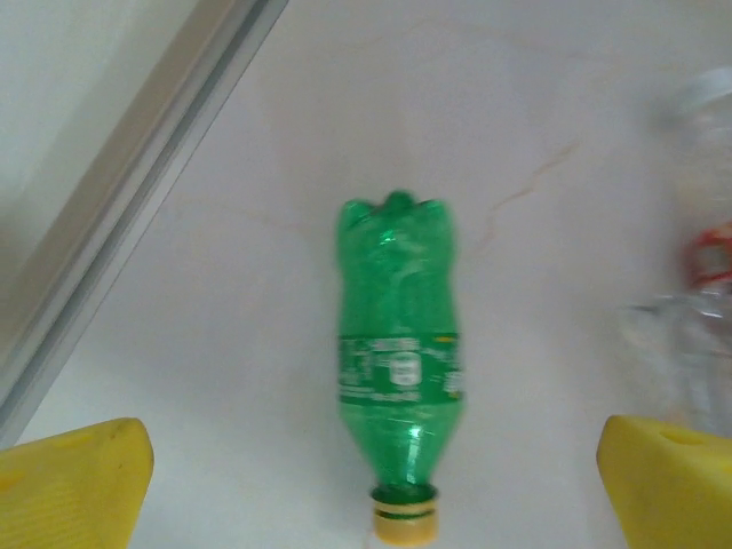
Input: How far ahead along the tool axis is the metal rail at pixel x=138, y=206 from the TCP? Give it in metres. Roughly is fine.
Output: Roughly 0.19 metres ahead of the tips.
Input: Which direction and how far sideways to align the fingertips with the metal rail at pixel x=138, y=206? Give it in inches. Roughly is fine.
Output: It comes to 5 inches to the left.
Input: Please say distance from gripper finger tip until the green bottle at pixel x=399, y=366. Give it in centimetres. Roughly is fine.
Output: My estimate: 10 centimetres.
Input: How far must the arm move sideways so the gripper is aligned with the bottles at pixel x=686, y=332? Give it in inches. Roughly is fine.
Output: My estimate is 7 inches to the right.
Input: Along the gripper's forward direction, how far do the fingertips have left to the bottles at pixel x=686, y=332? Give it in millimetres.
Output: 137 millimetres.
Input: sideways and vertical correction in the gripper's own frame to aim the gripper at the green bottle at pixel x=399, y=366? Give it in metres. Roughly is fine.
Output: It's 0.01 metres to the right and 0.05 metres down.
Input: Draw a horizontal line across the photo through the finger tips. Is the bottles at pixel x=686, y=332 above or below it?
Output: The bottles at pixel x=686, y=332 appears above the finger tips in the photo.
